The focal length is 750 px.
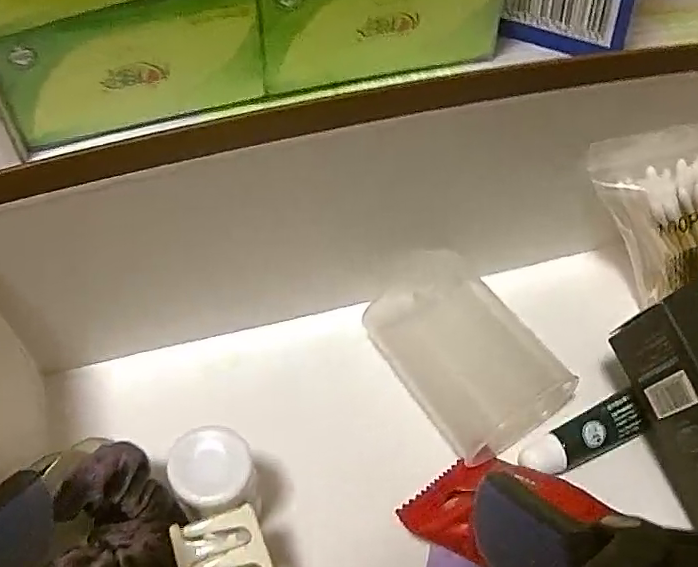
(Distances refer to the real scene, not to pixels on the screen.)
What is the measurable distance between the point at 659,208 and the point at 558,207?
4.1 cm

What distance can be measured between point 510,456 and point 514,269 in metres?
0.09

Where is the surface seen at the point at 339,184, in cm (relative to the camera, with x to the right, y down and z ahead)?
(-0.3, -3.3, 24.7)

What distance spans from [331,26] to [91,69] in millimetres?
120

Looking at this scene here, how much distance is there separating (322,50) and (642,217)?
18.3 cm

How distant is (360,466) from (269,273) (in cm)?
8.0

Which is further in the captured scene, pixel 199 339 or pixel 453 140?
pixel 199 339

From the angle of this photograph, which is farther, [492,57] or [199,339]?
[492,57]

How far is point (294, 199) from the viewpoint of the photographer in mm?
248

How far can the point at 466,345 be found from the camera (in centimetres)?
30.0

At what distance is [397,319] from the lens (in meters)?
0.30

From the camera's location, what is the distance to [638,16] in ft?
1.45

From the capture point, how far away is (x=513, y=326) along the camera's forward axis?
0.30 meters

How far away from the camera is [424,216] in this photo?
273 mm

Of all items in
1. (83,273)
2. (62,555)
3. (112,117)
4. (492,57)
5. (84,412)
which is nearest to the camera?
(62,555)

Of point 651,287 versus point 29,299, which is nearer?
point 29,299

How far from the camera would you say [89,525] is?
0.749ft

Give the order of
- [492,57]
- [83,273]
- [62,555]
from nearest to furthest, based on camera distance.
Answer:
[62,555], [83,273], [492,57]

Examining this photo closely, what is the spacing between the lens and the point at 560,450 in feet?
0.86

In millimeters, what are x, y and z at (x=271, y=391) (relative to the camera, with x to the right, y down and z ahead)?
(-30, 42, 290)

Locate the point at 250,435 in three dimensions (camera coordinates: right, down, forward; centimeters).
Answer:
(-3.7, 5.8, 27.9)

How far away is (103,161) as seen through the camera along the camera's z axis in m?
0.21

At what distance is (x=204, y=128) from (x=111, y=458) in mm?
110
